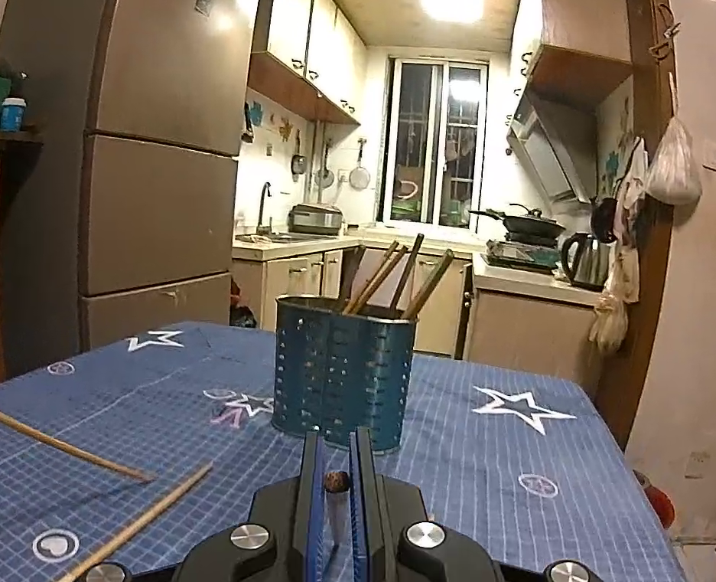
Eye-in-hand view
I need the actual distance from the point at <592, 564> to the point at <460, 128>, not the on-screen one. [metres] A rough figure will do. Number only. 3.6
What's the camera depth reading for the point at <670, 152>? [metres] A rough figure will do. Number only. 1.1
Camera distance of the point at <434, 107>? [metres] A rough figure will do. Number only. 3.5
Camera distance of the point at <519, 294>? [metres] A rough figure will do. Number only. 1.6
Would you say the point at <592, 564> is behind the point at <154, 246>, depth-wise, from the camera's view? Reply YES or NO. NO
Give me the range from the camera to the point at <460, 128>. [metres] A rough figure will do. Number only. 3.5
